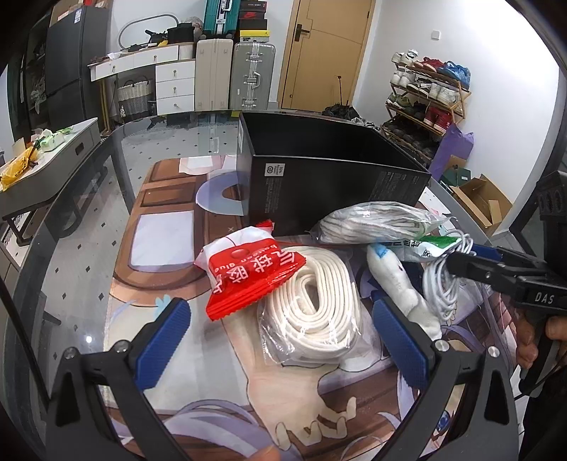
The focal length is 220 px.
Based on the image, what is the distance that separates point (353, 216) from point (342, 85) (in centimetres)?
270.7

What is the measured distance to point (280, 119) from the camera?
0.723 feet

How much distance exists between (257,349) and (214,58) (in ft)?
6.38

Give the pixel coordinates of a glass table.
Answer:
[71, 213]

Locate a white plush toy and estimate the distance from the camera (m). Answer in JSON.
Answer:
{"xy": [400, 284], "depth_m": 0.133}

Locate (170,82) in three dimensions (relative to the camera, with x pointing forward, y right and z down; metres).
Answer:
(1.294, -0.925, -1.273)

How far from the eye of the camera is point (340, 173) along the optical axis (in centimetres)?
15.4

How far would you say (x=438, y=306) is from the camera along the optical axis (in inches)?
4.50

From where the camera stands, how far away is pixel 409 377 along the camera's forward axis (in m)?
0.06

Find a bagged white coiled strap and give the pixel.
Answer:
(315, 305)

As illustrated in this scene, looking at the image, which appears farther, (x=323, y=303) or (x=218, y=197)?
(x=218, y=197)

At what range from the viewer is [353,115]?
2.04m

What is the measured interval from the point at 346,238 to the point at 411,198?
10.6 centimetres

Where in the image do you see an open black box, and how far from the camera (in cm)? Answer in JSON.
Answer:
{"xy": [333, 184], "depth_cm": 16.1}

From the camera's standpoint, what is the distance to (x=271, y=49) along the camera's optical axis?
4.223ft

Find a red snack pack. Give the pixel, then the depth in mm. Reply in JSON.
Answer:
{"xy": [248, 277], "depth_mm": 110}

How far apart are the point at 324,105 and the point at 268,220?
2.65 meters

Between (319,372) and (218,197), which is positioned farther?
(218,197)

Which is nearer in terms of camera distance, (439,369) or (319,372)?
(439,369)

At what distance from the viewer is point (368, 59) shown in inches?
70.99

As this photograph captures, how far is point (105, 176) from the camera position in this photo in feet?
3.07

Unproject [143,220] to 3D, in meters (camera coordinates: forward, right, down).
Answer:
(0.177, -0.132, -0.015)
